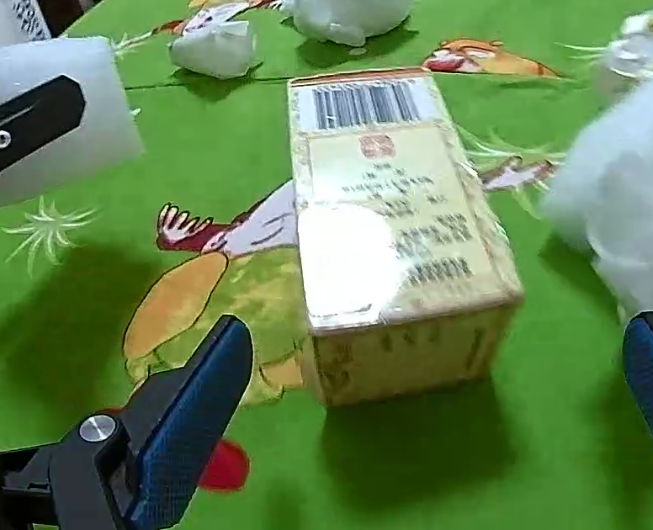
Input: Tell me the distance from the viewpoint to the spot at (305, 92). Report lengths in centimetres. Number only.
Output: 16.5
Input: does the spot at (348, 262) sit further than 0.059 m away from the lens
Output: Yep
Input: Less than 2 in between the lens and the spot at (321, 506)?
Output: Nope
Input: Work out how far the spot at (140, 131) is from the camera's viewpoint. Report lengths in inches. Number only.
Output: 11.6
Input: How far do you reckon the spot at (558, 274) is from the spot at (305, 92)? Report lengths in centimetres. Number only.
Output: 10.7
